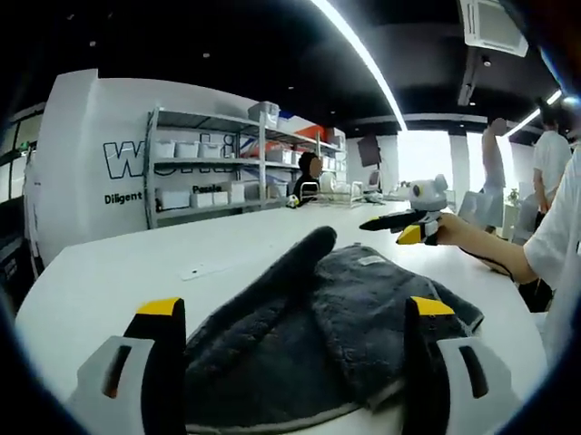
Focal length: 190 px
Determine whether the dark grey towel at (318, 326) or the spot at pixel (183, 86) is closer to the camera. the dark grey towel at (318, 326)
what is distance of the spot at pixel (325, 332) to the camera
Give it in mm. 164 mm
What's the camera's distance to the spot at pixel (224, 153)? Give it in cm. 286.4 cm
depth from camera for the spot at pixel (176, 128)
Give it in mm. 2108 mm
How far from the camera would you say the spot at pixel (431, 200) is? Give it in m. 0.295 m
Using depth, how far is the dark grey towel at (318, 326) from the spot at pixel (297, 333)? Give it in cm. 2.3 cm
